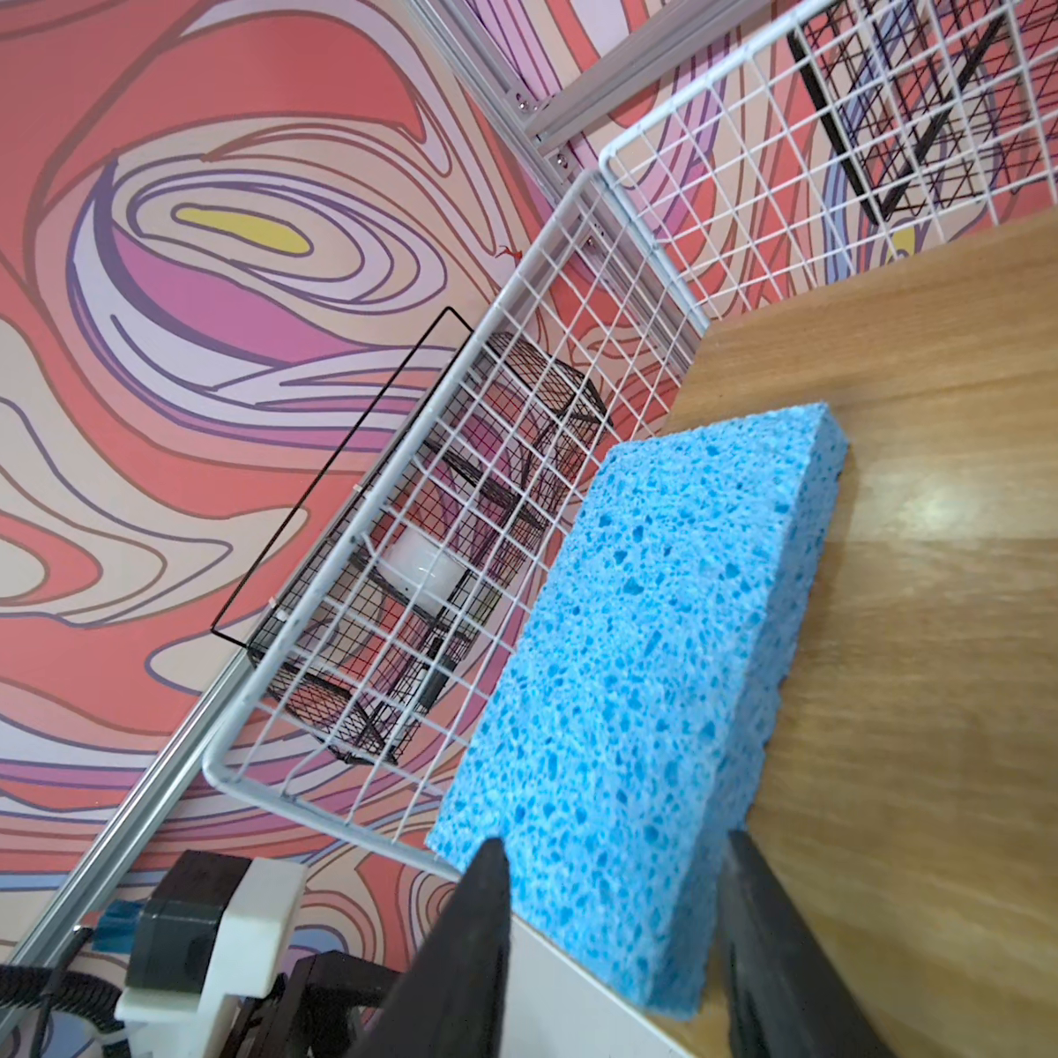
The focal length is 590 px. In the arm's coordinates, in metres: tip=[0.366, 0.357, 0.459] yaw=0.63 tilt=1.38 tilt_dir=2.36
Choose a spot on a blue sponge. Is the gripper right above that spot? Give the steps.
Blue sponge: at (612, 769)
Where the gripper would land: (652, 893)
Error right in the picture ≈ -0.007 m
Error up in the picture ≈ 0.023 m
Picture right, in the arm's axes = (cos(yaw), sin(yaw)) = (cos(0.63), sin(0.63)) = (0.808, 0.589)
Picture up, in the arm's axes = (-sin(yaw), cos(yaw)) = (-0.589, 0.808)
Move = error right * picture right + error up * picture up = -0.007 * (0.808, 0.589) + 0.023 * (-0.589, 0.808) = (-0.019, 0.014) m
New position = tip + move = (0.366, 0.357) + (-0.019, 0.014) = (0.347, 0.371) m
Length of the move = sqrt((-0.019)^2 + 0.014^2) = 0.024 m
Lined up (within 0.02 m)? 0.024 >= 0.02, so no
